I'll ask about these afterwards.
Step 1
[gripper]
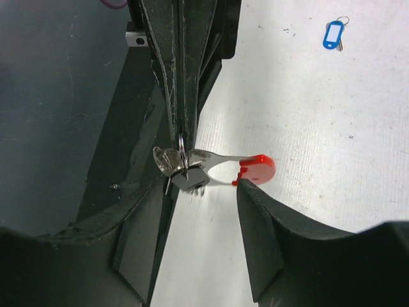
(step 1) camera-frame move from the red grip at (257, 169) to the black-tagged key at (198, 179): 4.2 cm to the left, 0.5 cm down and 2.4 cm back
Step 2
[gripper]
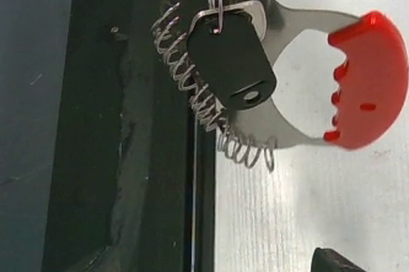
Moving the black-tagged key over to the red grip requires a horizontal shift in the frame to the right.
